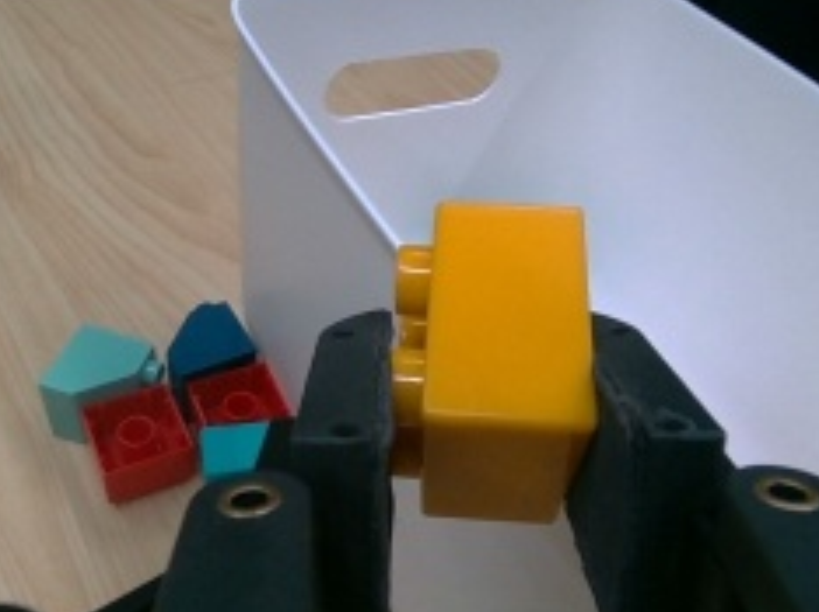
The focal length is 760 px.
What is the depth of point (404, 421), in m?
0.090
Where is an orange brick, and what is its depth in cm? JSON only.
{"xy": [509, 358], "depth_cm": 9.0}
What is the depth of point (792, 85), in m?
0.270
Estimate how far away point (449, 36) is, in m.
0.305
